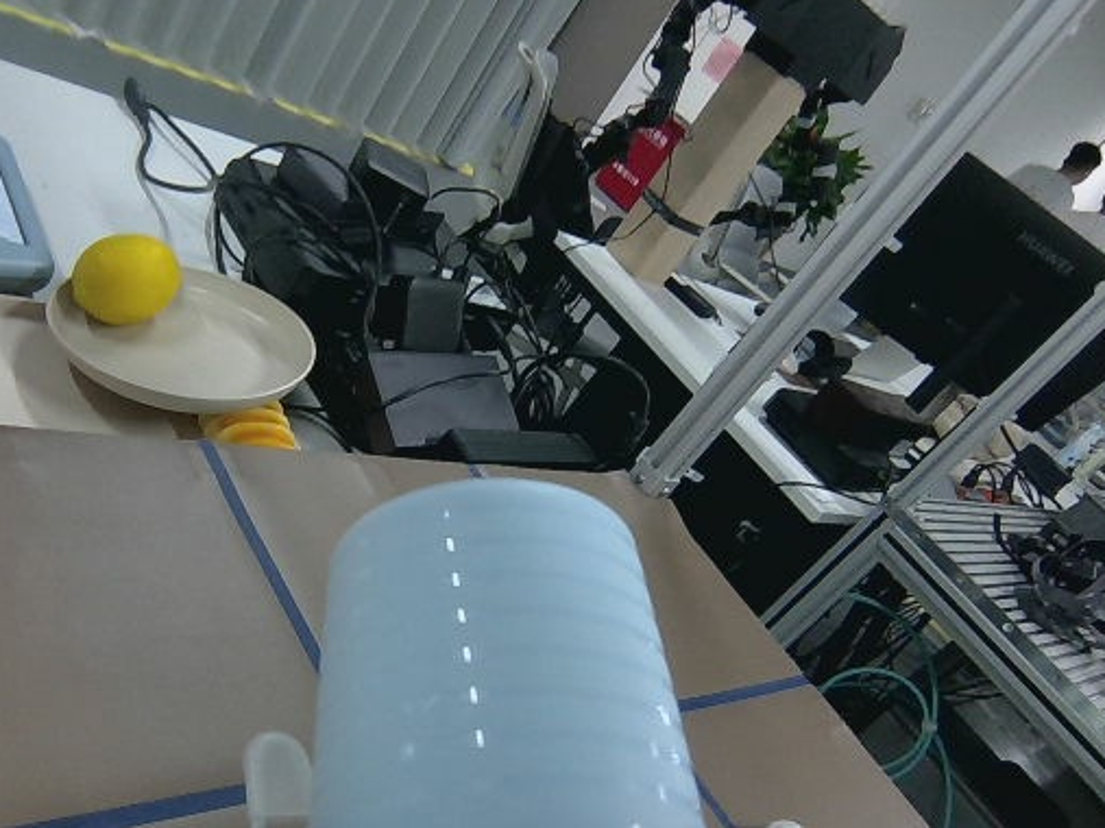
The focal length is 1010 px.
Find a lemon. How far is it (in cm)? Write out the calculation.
Location: (125, 277)
Endpoints: (73, 278), (181, 278)
Size in pixels = 181 - 73 = 108 px
Physical size ≈ 7.9 cm
Depth = focal length * physical size / size in pixels = 1010 * 7.9 / 108 = 73.9 cm
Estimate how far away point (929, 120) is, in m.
0.756
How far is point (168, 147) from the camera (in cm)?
110.5
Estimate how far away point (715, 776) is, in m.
0.661
